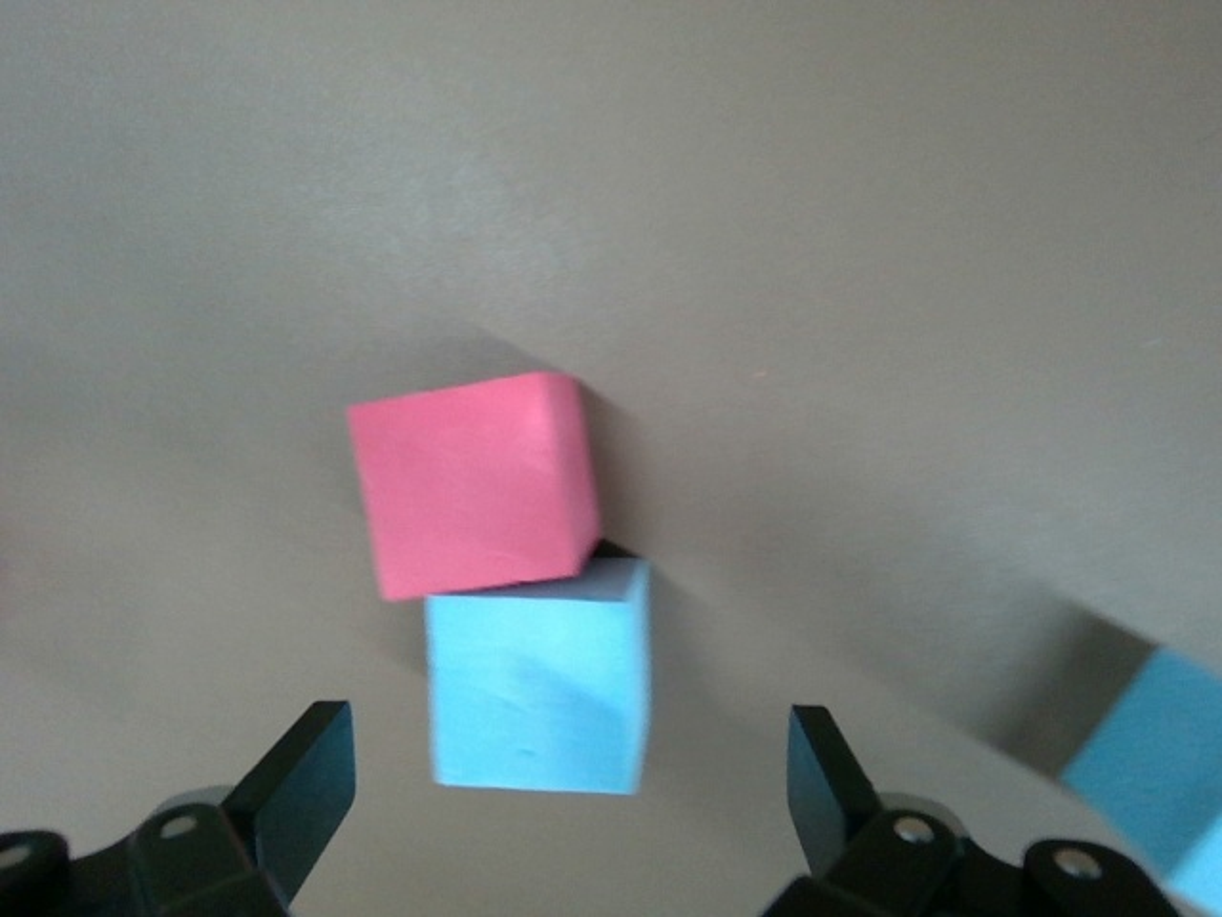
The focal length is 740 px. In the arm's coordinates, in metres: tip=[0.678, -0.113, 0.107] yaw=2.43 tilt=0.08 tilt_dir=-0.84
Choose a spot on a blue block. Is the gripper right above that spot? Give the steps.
Blue block: pixel (541, 663)
Going straight down, the gripper lands at: (596, 665)
Error right in the picture ≈ -0.017 m
Error up in the picture ≈ 0.000 m
Picture right, in the arm's axes = (cos(yaw), sin(yaw)) = (cos(2.43), sin(2.43)) = (-0.757, 0.653)
Picture up, in the arm's axes = (-sin(yaw), cos(yaw)) = (-0.653, -0.757)
Move = error right × picture right + error up × picture up = -0.017 × (-0.757, 0.653) + 0.000 × (-0.653, -0.757) = (0.013, -0.011) m
Target = tip + move = (0.678, -0.113) + (0.013, -0.011) = (0.691, -0.124) m
Distance to move = √(0.013² + (-0.011)²) = 0.017 m
Lined up (within 0.02 m)? 0.017 < 0.02, so yes
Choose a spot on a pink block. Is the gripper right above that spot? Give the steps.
Pink block: pixel (478, 476)
Going straight down, the gripper lands at: (596, 665)
Error right in the picture ≈ -0.033 m
Error up in the picture ≈ 0.056 m
Picture right, in the arm's axes = (cos(yaw), sin(yaw)) = (cos(2.43), sin(2.43)) = (-0.757, 0.653)
Picture up, in the arm's axes = (-sin(yaw), cos(yaw)) = (-0.653, -0.757)
Move = error right × picture right + error up × picture up = -0.033 × (-0.757, 0.653) + 0.056 × (-0.653, -0.757) = (-0.012, -0.064) m
Target = tip + move = (0.678, -0.113) + (-0.012, -0.064) = (0.666, -0.177) m
Distance to move = √((-0.012)² + (-0.064)²) = 0.065 m
Lined up (within 0.02 m)? 0.065 ≥ 0.02, so no
